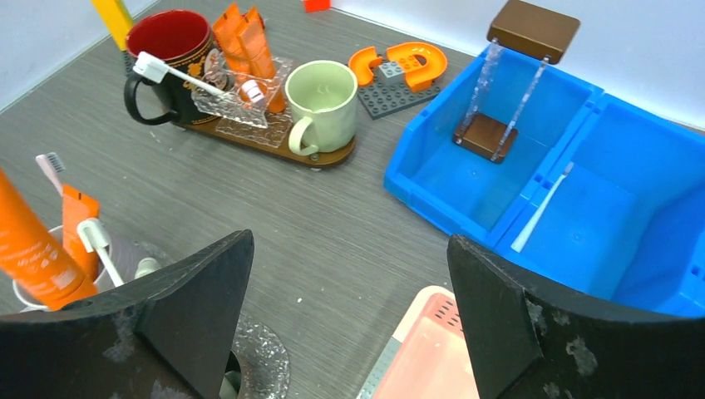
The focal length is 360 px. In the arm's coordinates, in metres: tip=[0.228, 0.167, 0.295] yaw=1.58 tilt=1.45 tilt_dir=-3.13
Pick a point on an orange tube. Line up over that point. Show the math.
Orange tube: pixel (37, 263)
Where the gripper would land: (357, 357)
Gap right in the image ~ -0.192 m
Gap up in the image ~ 0.019 m
Image right, in the arm's axes = (cos(yaw), sin(yaw)) = (cos(1.58), sin(1.58)) = (-0.009, 1.000)
Image up, in the arm's axes = (-sin(yaw), cos(yaw)) = (-1.000, -0.009)
Move = gap right * image right + gap up * image up = -0.192 * (-0.009, 1.000) + 0.019 * (-1.000, -0.009) = (-0.017, -0.192) m
Goal = tip + move = (0.228, 0.167) + (-0.017, -0.192) = (0.211, -0.025) m
Length of the move = sqrt((-0.017)**2 + (-0.192)**2) = 0.193 m
Lined up to begin with (within 0.02 m)? 0.193 >= 0.02, so no
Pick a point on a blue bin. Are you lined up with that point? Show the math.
Blue bin: pixel (615, 244)
Where the gripper would land: (357, 357)
Gap right in the image ~ 0.325 m
Gap up in the image ~ 0.130 m
Image right, in the arm's axes = (cos(yaw), sin(yaw)) = (cos(1.58), sin(1.58)) = (-0.009, 1.000)
Image up, in the arm's axes = (-sin(yaw), cos(yaw)) = (-1.000, -0.009)
Move = gap right * image right + gap up * image up = 0.325 * (-0.009, 1.000) + 0.130 * (-1.000, -0.009) = (-0.133, 0.324) m
Goal = tip + move = (0.228, 0.167) + (-0.133, 0.324) = (0.095, 0.491) m
Length of the move = sqrt((-0.133)**2 + 0.324**2) = 0.350 m
Lined up (within 0.02 m)? 0.350 >= 0.02, so no
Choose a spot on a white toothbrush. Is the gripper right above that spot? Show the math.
White toothbrush: pixel (50, 162)
Where the gripper would land: (357, 357)
Gap right in the image ~ -0.293 m
Gap up in the image ~ 0.150 m
Image right, in the arm's axes = (cos(yaw), sin(yaw)) = (cos(1.58), sin(1.58)) = (-0.009, 1.000)
Image up, in the arm's axes = (-sin(yaw), cos(yaw)) = (-1.000, -0.009)
Move = gap right * image right + gap up * image up = -0.293 * (-0.009, 1.000) + 0.150 * (-1.000, -0.009) = (-0.147, -0.294) m
Goal = tip + move = (0.228, 0.167) + (-0.147, -0.294) = (0.081, -0.127) m
Length of the move = sqrt((-0.147)**2 + (-0.294)**2) = 0.329 m
Lined up (within 0.02 m)? 0.329 >= 0.02, so no
